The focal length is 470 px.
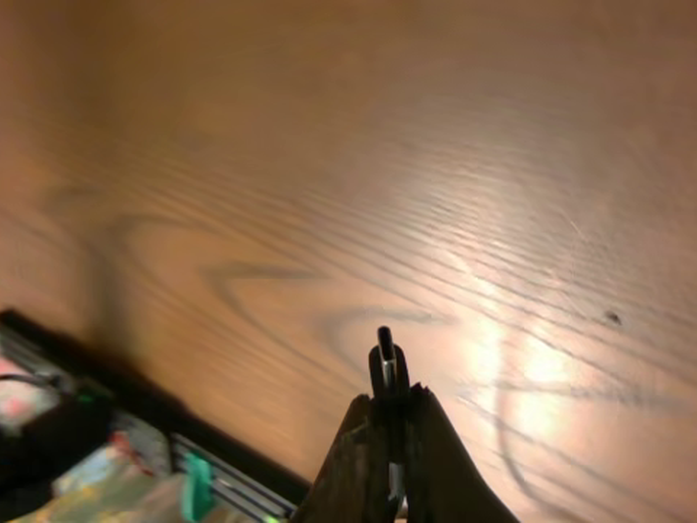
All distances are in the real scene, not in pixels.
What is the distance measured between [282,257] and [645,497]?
9.73 inches

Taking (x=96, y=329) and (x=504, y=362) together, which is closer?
(x=504, y=362)

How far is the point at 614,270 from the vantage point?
20.3 cm

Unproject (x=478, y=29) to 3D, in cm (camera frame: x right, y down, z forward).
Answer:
(5.6, -10.0, 19.8)

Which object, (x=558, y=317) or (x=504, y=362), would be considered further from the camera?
(x=504, y=362)

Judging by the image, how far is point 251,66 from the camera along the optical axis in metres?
0.267

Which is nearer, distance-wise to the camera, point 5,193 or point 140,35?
point 140,35

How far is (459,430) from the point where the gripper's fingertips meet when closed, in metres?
0.212

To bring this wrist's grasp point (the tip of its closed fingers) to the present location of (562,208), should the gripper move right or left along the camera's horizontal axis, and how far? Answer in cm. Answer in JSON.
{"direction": "right", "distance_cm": 9.0}

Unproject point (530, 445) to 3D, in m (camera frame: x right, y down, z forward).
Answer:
(0.104, 0.105, 0.262)

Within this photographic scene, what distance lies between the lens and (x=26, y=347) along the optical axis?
0.539 metres

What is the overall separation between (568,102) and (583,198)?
0.042m

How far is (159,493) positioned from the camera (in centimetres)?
46.0

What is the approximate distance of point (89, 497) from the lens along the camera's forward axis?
443 millimetres

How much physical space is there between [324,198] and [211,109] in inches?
3.65

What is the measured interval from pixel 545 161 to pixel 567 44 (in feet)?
0.157

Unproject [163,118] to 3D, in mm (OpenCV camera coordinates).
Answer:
(-122, -95, 320)

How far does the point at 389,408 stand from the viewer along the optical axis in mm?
83

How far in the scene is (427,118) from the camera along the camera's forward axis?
22.4 centimetres

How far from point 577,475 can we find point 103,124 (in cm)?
39.1

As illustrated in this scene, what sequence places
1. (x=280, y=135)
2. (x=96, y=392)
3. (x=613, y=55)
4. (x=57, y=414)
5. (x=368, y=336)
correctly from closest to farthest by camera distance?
1. (x=613, y=55)
2. (x=280, y=135)
3. (x=368, y=336)
4. (x=57, y=414)
5. (x=96, y=392)

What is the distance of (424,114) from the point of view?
22.4cm

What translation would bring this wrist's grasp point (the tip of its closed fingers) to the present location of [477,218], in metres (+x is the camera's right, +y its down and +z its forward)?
(0.057, -0.056, 0.134)

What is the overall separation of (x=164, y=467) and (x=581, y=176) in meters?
0.437

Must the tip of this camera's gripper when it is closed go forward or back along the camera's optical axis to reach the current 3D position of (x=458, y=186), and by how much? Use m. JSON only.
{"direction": "forward", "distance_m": 0.133}

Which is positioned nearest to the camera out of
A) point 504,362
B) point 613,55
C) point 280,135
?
point 613,55

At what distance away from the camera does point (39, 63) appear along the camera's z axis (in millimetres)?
369
